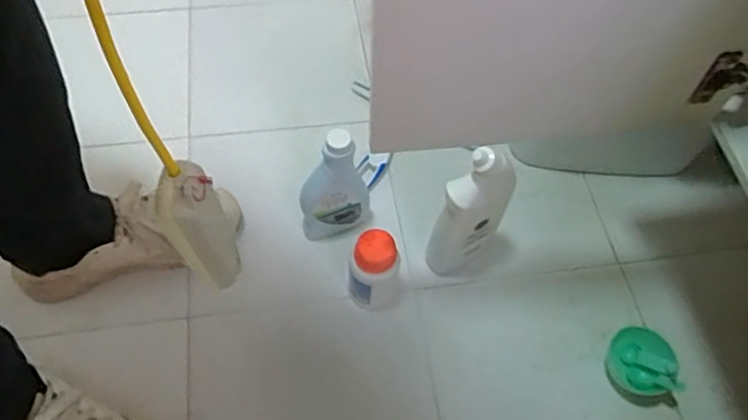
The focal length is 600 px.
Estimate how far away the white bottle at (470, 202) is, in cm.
74.2
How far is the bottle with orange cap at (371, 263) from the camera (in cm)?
76.8
